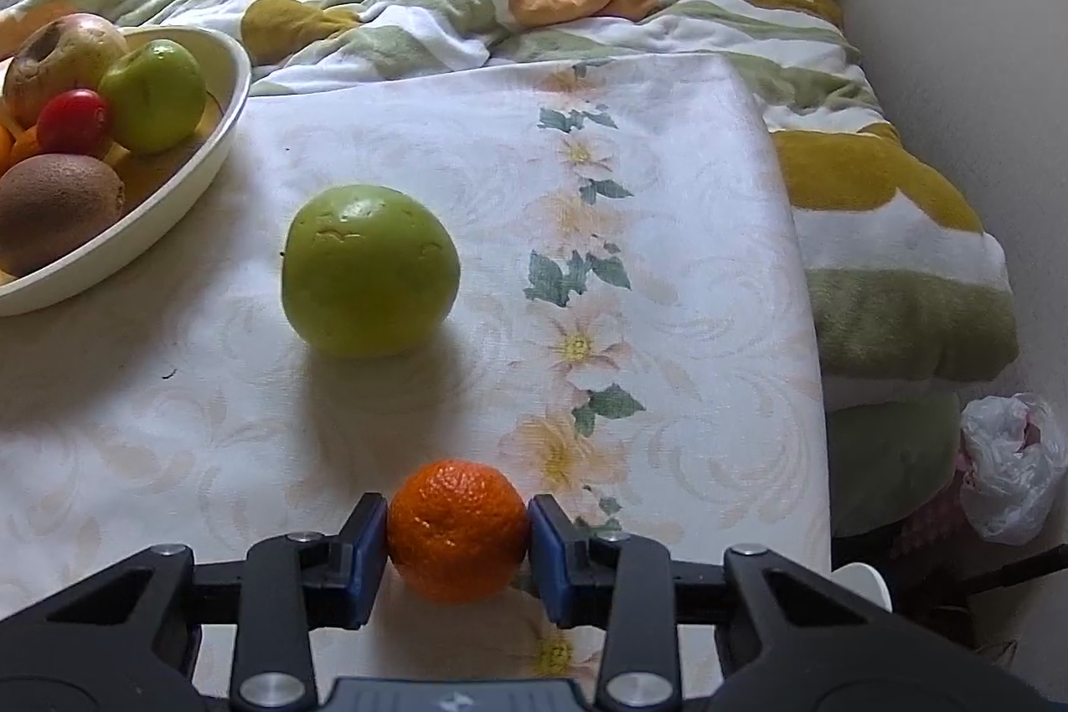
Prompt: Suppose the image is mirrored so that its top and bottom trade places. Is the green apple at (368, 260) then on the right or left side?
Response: Left.

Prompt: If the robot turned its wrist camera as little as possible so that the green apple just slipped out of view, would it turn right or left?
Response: Right.

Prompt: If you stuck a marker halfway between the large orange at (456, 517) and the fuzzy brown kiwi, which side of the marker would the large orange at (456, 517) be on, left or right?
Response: Right.

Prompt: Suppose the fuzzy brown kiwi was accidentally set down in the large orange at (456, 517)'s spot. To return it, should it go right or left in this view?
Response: Left.

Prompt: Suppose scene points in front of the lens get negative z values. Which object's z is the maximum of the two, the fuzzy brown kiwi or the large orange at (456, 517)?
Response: The large orange.

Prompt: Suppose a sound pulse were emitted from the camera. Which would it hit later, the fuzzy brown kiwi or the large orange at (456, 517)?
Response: The fuzzy brown kiwi.

